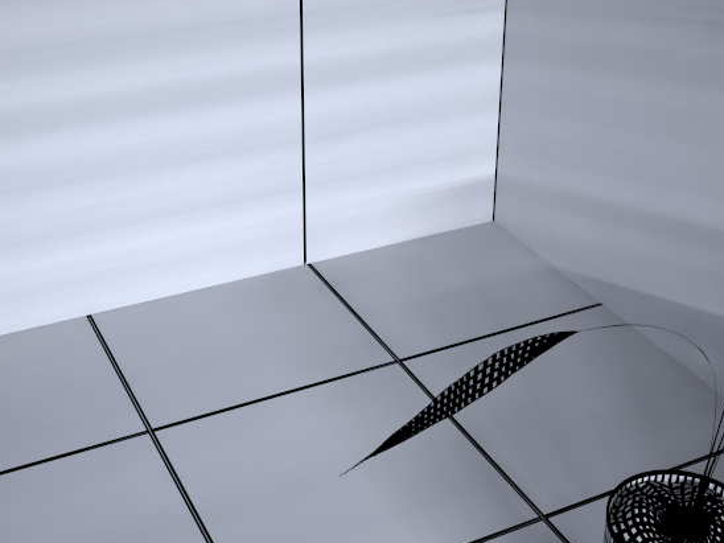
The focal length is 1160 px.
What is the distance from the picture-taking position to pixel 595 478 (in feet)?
7.94

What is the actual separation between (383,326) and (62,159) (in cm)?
88

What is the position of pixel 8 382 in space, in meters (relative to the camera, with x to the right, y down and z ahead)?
(-0.80, 0.25, 2.71)

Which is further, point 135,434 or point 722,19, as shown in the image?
point 135,434

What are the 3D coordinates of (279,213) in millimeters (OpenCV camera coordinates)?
(-218, -155, 3080)

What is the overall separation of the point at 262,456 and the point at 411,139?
3.50ft

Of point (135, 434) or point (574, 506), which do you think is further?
point (135, 434)

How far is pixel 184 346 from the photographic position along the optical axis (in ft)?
9.32

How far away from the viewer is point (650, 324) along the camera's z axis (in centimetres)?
285

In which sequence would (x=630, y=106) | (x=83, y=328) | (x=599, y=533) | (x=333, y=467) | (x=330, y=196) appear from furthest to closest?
(x=330, y=196) > (x=83, y=328) > (x=630, y=106) > (x=333, y=467) > (x=599, y=533)

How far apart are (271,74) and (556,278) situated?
94 centimetres

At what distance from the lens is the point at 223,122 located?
289 cm

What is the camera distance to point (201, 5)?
2.72 m

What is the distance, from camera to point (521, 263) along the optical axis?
3204 millimetres

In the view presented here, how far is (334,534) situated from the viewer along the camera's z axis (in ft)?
7.47

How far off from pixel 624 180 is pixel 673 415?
58cm

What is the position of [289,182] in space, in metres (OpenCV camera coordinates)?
(-0.19, -0.23, 3.05)

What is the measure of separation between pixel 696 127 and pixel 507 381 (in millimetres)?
719

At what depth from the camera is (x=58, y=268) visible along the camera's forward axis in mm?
2868

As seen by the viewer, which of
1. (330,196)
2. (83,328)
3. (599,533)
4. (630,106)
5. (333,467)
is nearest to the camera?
(599,533)

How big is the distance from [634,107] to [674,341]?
0.56 metres

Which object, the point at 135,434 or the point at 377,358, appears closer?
the point at 135,434

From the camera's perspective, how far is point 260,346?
284cm
